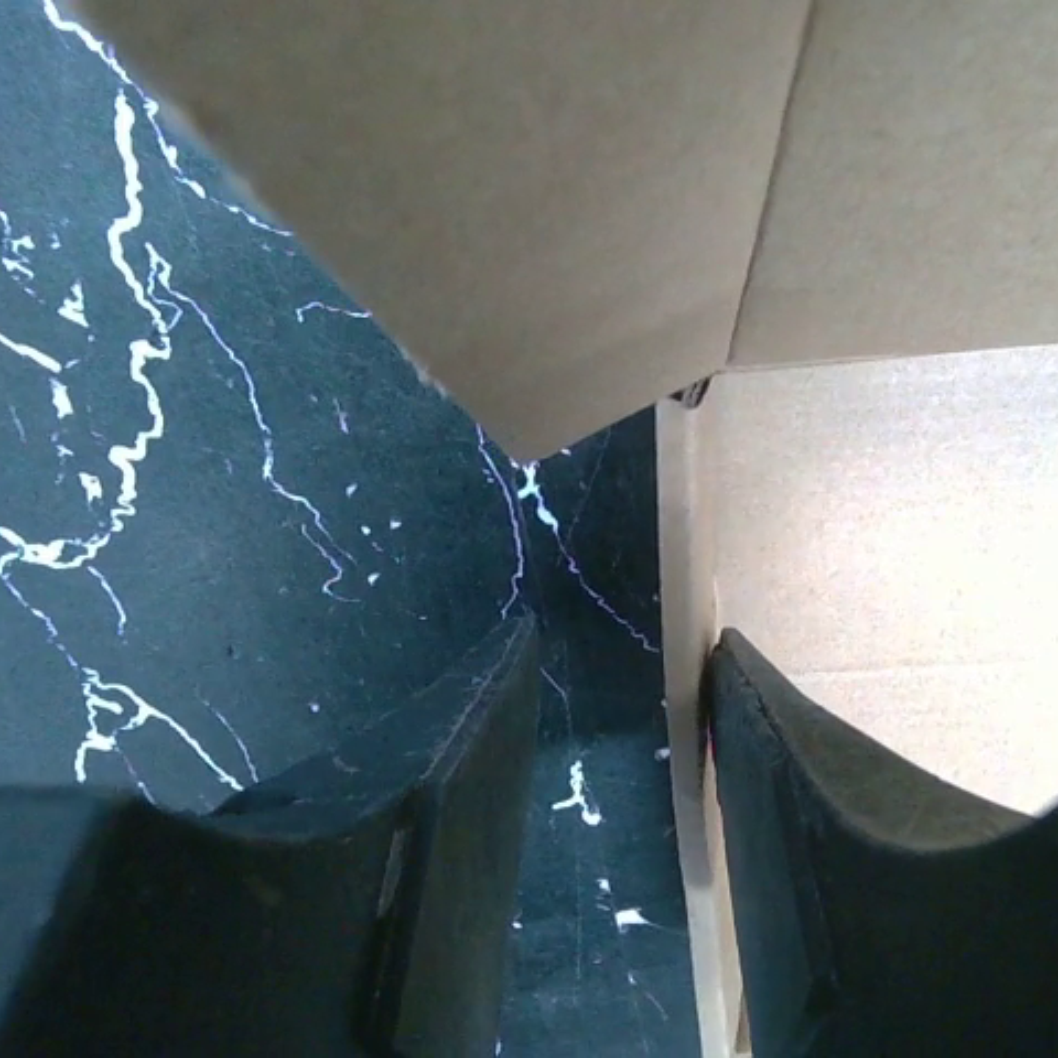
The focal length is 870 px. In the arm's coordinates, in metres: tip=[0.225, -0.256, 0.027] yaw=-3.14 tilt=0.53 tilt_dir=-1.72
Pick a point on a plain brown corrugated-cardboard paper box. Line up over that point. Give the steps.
Plain brown corrugated-cardboard paper box: pixel (1050, 556)
Going straight down, the gripper lands at: (615, 616)
Offset right in the picture ≈ 0.076 m
Offset up in the picture ≈ 0.013 m
Picture right, in the arm's axes = (cos(yaw), sin(yaw)) = (cos(-3.14), sin(-3.14)) = (-1.000, -0.002)
Picture up, in the arm's axes = (-sin(yaw), cos(yaw)) = (0.002, -1.000)
Move = offset right × picture right + offset up × picture up = 0.076 × (-1.000, -0.002) + 0.013 × (0.002, -1.000) = (-0.076, -0.013) m
Target = tip + move = (0.225, -0.256) + (-0.076, -0.013) = (0.149, -0.269) m
Length of the move = √((-0.076)² + (-0.013)²) = 0.077 m
Already lined up (within 0.02 m)? 0.077 ≥ 0.02, so no
